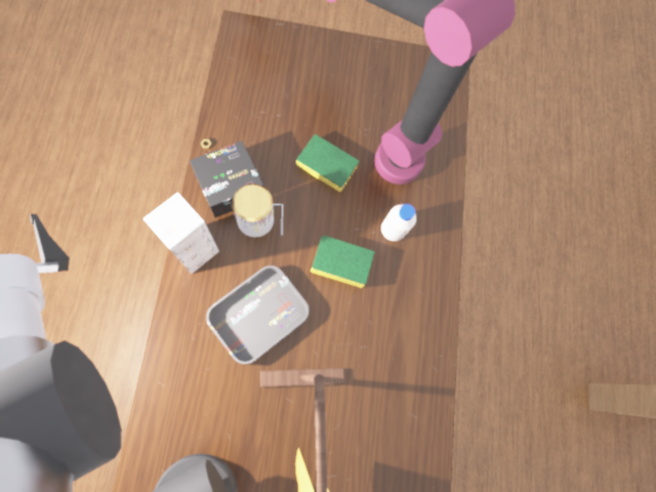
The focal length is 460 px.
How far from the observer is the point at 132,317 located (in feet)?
5.48

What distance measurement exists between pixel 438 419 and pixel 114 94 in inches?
69.42

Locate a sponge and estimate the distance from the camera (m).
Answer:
(342, 261), 0.920 m

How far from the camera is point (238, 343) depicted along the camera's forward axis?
0.89m

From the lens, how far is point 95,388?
1.339 ft

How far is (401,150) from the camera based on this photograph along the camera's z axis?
2.940 ft

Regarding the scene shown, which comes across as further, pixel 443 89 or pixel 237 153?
pixel 237 153

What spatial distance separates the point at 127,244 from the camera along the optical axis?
1.74 metres

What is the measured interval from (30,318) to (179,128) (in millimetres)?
1585

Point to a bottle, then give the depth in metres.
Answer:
[399,221], 0.898 metres

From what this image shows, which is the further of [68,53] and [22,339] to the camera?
[68,53]

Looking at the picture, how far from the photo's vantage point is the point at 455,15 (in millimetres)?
582

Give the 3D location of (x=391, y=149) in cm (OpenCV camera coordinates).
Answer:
(12.6, -19.3, 92.4)

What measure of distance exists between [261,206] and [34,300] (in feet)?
1.48

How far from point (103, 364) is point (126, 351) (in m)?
0.09

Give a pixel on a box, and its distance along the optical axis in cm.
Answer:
(224, 175), 91.1 cm

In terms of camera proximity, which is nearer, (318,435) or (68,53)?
(318,435)

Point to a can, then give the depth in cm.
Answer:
[253,210], 85.3 cm

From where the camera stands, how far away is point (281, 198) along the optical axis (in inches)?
38.65

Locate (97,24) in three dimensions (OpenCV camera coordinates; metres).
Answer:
(-0.984, -0.949, 1.979)

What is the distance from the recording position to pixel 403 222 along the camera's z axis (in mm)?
896
